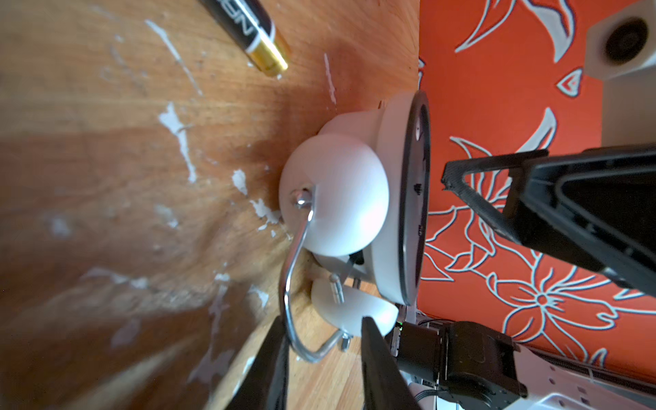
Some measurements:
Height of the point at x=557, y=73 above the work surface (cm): 23
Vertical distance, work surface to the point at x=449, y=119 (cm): 6
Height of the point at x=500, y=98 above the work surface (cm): 15
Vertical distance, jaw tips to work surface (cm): 3
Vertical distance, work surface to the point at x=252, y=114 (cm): 0
